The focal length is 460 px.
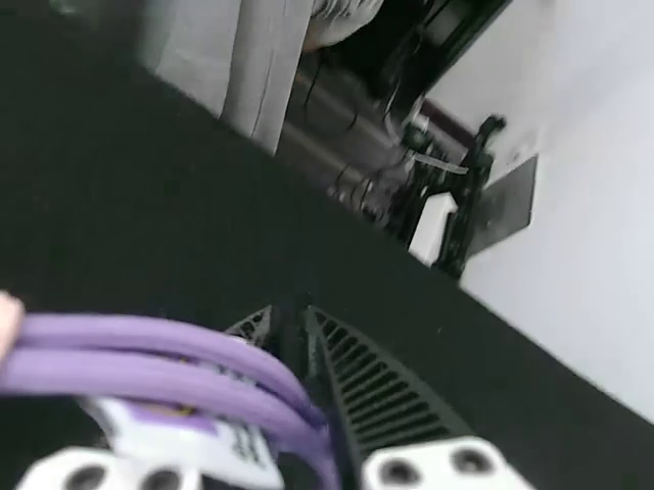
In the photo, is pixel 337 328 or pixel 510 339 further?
pixel 510 339

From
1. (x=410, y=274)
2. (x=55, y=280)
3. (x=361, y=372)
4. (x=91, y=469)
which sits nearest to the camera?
(x=91, y=469)

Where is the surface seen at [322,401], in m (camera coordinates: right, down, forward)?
(0.000, 0.035, 0.099)

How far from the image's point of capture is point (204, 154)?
32.7 centimetres

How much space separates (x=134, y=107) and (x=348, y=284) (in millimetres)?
193

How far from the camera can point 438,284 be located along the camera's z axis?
36.6 cm

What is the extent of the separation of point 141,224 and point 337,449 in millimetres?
238

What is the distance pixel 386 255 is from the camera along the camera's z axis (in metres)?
0.357

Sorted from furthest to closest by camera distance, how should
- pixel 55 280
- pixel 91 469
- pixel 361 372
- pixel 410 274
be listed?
pixel 410 274 → pixel 55 280 → pixel 361 372 → pixel 91 469

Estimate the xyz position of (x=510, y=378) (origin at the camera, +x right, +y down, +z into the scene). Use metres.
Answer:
(0.145, 0.107, 0.357)

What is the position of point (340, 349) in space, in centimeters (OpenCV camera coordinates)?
(0.4, 2.6, 10.7)

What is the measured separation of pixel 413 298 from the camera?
1.151ft

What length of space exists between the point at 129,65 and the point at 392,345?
271 millimetres

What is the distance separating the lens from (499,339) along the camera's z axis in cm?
36.8

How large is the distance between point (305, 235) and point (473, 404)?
0.563ft

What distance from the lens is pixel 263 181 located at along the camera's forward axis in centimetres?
33.7

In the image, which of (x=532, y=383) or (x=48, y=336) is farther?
(x=532, y=383)

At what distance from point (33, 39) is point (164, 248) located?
167 millimetres

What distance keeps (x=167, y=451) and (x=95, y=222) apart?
23.8 centimetres

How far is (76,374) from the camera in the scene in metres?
0.073

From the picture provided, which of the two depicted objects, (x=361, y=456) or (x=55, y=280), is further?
(x=55, y=280)

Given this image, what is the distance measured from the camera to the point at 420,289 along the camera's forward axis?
1.171ft

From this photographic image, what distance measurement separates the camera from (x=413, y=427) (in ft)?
0.285
